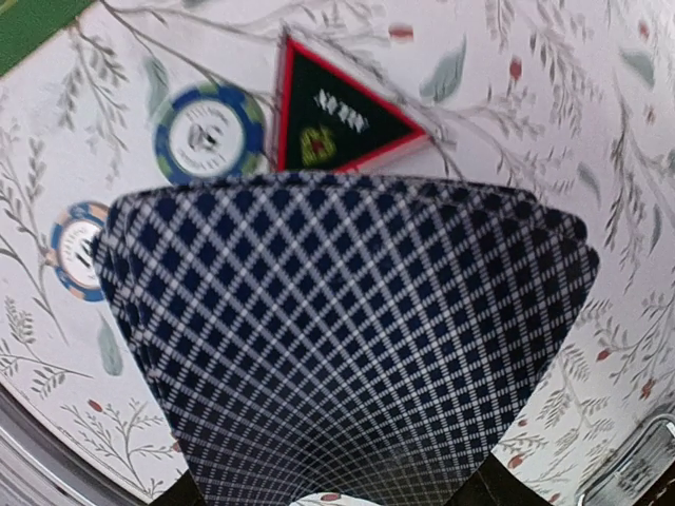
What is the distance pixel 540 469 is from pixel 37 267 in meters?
0.30

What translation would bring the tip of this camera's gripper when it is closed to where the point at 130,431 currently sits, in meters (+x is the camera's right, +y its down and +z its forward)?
(-0.103, 0.035, 0.045)

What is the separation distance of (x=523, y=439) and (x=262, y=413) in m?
0.18

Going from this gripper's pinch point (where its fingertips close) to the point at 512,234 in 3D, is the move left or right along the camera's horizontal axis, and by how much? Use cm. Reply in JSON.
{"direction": "right", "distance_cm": 2.2}

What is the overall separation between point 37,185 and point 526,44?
8.31 inches

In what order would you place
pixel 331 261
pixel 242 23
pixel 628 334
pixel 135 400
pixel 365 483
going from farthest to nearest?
pixel 628 334 → pixel 135 400 → pixel 242 23 → pixel 365 483 → pixel 331 261

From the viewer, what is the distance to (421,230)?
4.6cm

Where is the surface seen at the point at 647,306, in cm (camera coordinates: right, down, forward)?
(18.1, 3.3, 15.6)

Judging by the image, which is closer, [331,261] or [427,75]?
[331,261]

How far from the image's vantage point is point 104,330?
0.13 metres

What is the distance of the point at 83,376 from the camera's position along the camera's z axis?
131 millimetres

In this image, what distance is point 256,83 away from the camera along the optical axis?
114mm

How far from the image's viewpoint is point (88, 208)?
116mm

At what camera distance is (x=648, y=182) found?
139mm

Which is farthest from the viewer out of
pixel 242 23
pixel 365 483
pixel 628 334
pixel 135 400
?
pixel 628 334

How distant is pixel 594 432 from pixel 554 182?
17.3 centimetres

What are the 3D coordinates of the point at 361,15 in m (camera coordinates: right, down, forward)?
(0.008, -0.085, 0.111)

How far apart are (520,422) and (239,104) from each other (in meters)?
0.20

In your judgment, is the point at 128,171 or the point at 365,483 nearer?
the point at 365,483

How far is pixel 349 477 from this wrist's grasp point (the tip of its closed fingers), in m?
0.02

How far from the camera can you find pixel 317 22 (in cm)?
11.1

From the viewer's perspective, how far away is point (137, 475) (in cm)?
14.6

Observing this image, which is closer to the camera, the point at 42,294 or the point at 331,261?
the point at 331,261

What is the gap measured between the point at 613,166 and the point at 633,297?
0.08 metres

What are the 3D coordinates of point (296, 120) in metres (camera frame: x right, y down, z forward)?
(-0.014, -0.044, 0.115)

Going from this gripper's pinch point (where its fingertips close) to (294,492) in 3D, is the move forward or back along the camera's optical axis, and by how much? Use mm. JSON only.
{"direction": "back", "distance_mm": 20}

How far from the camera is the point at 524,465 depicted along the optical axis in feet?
0.56
